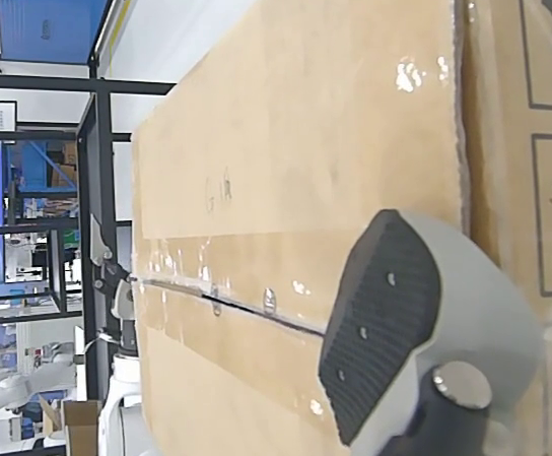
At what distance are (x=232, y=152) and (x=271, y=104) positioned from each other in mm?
36

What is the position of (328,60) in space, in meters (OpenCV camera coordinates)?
(0.014, -0.046, 0.140)

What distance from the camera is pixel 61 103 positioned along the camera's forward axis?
294.6 cm

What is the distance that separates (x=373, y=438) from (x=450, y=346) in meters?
0.02

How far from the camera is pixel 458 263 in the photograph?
3.62 inches

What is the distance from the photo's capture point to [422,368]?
83 mm

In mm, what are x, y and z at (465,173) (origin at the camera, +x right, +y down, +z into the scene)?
(38, -11, 110)

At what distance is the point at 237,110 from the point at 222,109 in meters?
0.02

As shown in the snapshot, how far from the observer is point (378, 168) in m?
0.12

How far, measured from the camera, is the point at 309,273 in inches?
6.18

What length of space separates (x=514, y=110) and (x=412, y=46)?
1.01 inches

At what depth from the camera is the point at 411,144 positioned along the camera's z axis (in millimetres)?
117

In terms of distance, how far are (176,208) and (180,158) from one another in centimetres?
2.9

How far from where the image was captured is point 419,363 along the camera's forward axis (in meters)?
0.08

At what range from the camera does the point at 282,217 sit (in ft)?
0.55

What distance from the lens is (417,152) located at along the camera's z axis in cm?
11.6

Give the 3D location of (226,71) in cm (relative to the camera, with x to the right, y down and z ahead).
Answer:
(-2.1, -6.4, 20.1)
